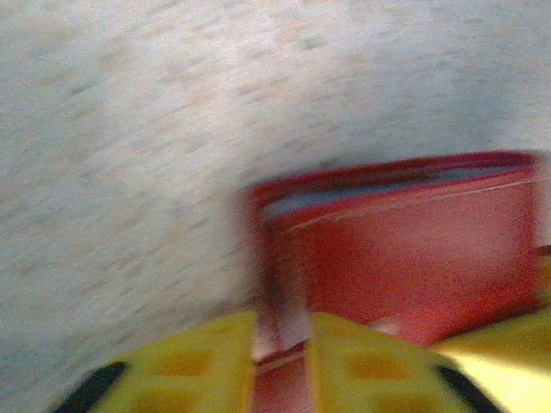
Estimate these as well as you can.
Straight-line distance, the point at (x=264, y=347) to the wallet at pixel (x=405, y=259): 5 cm.
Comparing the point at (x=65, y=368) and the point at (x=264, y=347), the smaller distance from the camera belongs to the point at (x=65, y=368).
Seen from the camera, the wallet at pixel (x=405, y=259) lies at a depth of 9 cm.
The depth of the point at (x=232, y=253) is 10 cm.
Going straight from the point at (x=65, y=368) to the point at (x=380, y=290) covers 8 cm.
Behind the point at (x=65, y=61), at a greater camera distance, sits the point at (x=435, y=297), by 3 cm.
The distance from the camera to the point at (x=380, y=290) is 9 cm.
